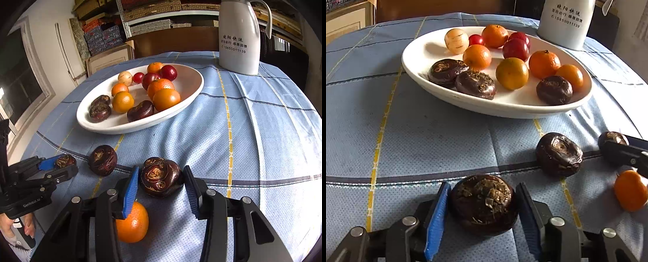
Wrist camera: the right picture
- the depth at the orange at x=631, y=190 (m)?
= 0.113
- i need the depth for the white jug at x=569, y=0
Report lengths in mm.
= 329
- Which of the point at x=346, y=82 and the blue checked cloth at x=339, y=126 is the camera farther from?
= point at x=346, y=82
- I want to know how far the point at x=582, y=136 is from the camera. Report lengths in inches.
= 7.3
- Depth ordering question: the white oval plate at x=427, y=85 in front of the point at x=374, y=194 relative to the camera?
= nope
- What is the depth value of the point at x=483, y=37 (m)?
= 0.286
